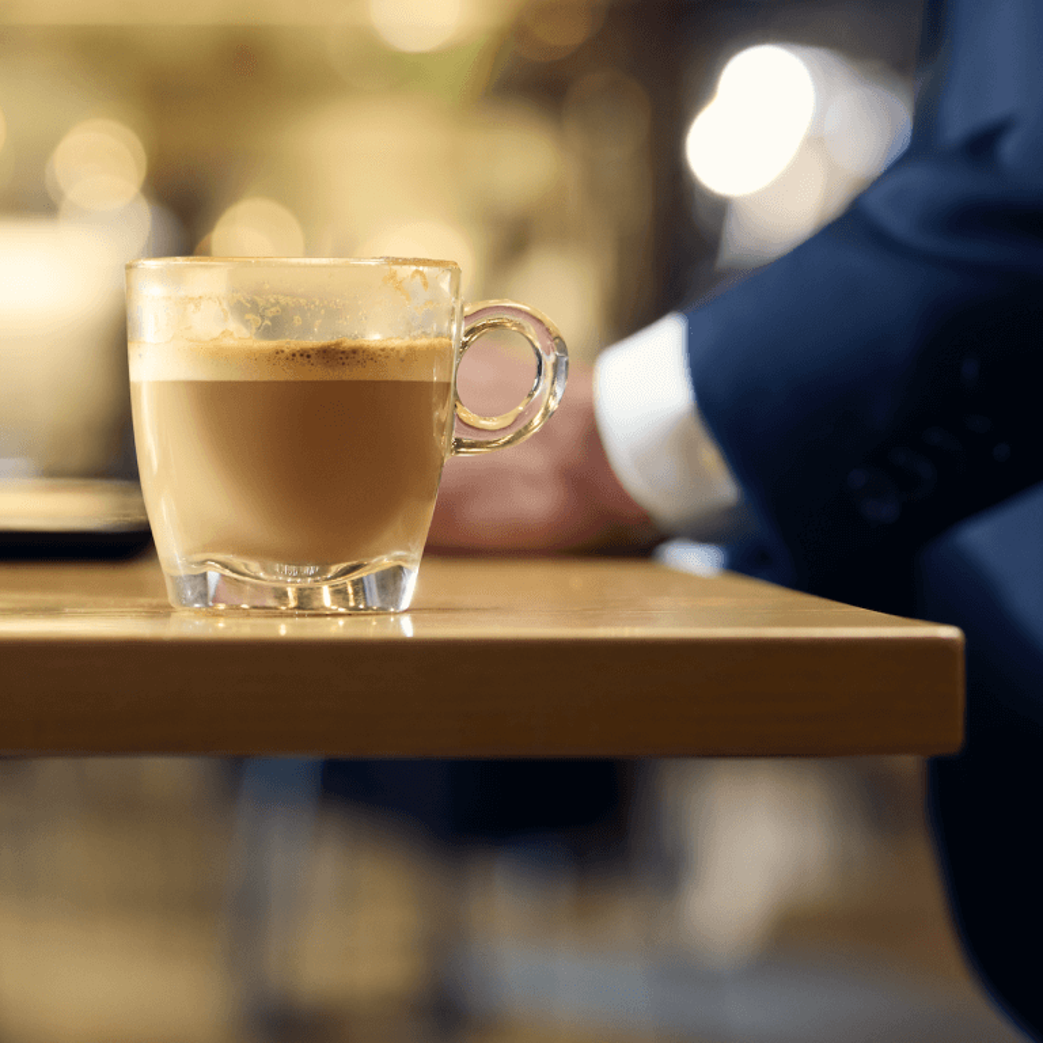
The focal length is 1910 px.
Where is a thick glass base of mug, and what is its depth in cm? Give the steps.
Position in the image: (294, 584)
Edge pixels: (169, 584), (416, 584)
Span in the image = 416 - 169 = 247 px
True span: about 5.9 cm
Distance from the camera = focal length * true span / span in the image = 1910 * 5.9 / 247 = 45.6 cm
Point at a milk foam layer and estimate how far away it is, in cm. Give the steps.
Position in the image: (292, 359)
Edge pixels: (132, 361), (452, 356)
Span in the image = sqrt((452 - 132)^2 + (361 - 356)^2) = 320 px
True span: about 7.4 cm
Distance from the camera = focal length * true span / span in the image = 1910 * 7.4 / 320 = 44.2 cm
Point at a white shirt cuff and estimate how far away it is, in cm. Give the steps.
Position in the image: (662, 432)
Edge pixels: (629, 337), (702, 535)
Span in the image = sqrt((702 - 629)^2 + (535 - 337)^2) = 211 px
True span: about 7.4 cm
Distance from the camera = focal length * true span / span in the image = 1910 * 7.4 / 211 = 67.0 cm
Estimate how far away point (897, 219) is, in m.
0.596
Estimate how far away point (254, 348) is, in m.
0.439
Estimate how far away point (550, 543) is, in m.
0.705
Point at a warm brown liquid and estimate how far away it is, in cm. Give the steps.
Position in the image: (292, 466)
Edge pixels: (140, 466), (442, 463)
Span in the image = sqrt((442 - 140)^2 + (466 - 463)^2) = 302 px
True span: about 7.0 cm
Distance from the camera = focal length * true span / span in the image = 1910 * 7.0 / 302 = 44.3 cm
